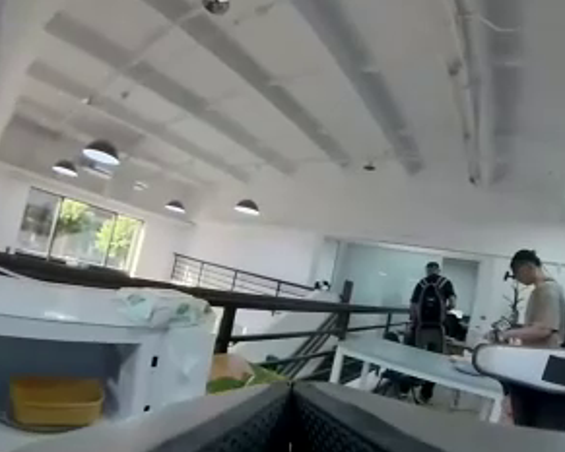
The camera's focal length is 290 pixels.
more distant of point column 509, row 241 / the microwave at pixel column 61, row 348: Point column 509, row 241
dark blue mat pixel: Not found
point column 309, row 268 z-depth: 6.15 meters
